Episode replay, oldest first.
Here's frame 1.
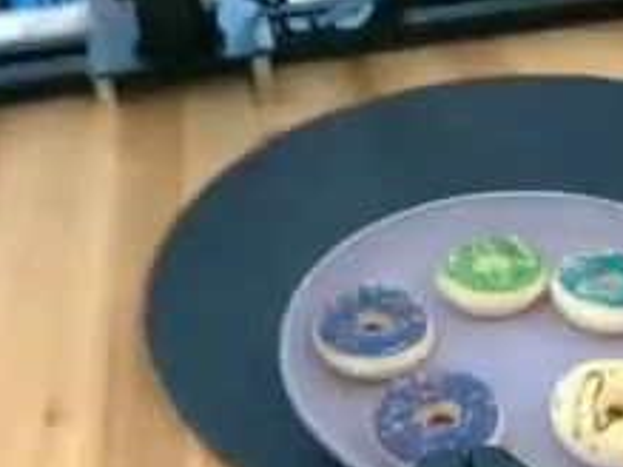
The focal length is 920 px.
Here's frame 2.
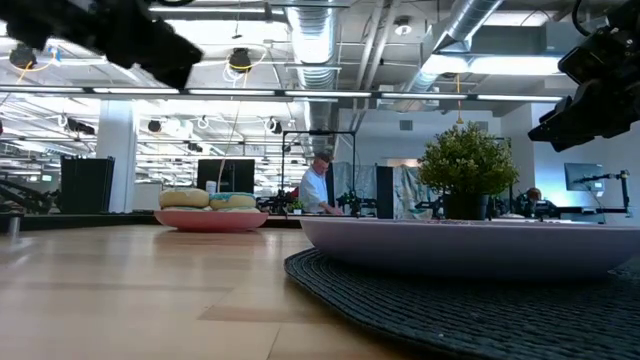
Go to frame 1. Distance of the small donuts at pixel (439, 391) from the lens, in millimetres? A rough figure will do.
~346 millimeters
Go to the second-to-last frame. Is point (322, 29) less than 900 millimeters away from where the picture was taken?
yes
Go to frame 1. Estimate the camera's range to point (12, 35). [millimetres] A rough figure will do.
~745 millimeters
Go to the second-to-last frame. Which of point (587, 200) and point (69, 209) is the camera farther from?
point (69, 209)
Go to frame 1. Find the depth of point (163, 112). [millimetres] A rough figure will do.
~637 millimeters
